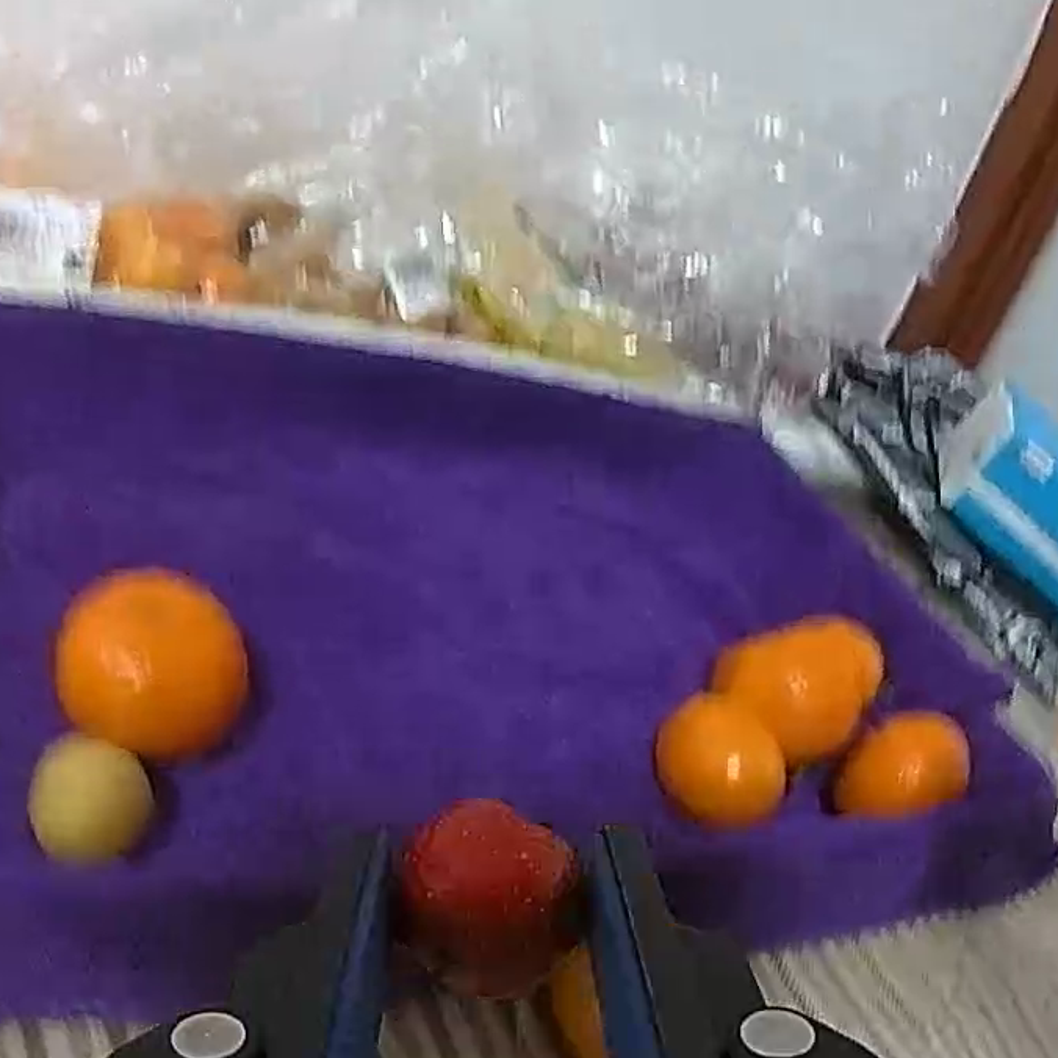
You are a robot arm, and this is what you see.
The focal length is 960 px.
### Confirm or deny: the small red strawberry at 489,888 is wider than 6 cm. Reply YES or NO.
NO.

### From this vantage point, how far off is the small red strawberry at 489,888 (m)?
0.112 m.

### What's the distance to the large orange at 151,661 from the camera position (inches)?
7.3 in.

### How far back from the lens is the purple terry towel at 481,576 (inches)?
11.7 in.

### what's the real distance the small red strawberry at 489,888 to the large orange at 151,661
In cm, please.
10.3 cm.

